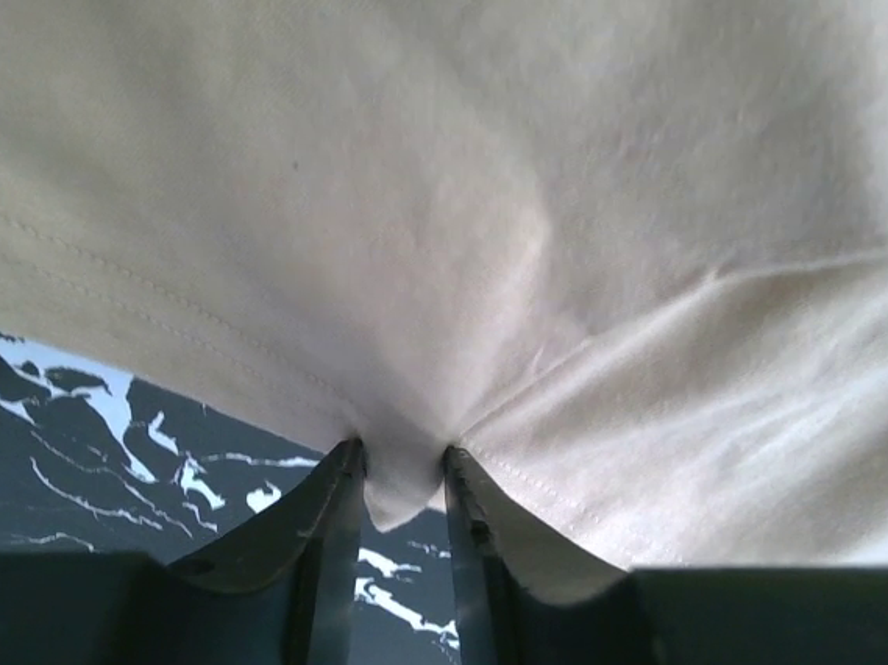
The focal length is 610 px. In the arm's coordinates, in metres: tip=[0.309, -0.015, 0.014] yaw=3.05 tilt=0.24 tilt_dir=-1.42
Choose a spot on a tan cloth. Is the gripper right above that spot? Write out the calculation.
Tan cloth: pixel (586, 242)
Going straight down, the gripper lands at: (405, 449)
Offset right in the picture ≈ 0.035 m
Offset up in the picture ≈ 0.056 m
Picture right, in the arm's axes = (cos(yaw), sin(yaw)) = (cos(3.05), sin(3.05)) = (-0.996, 0.091)
Picture up, in the arm's axes = (-sin(yaw), cos(yaw)) = (-0.091, -0.996)
Move = offset right × picture right + offset up × picture up = 0.035 × (-0.996, 0.091) + 0.056 × (-0.091, -0.996) = (-0.040, -0.053) m
Goal = tip + move = (0.309, -0.015) + (-0.040, -0.053) = (0.269, -0.068) m
Length of the move = √((-0.040)² + (-0.053)²) = 0.066 m
Lined up (within 0.02 m)? 0.066 ≥ 0.02, so no
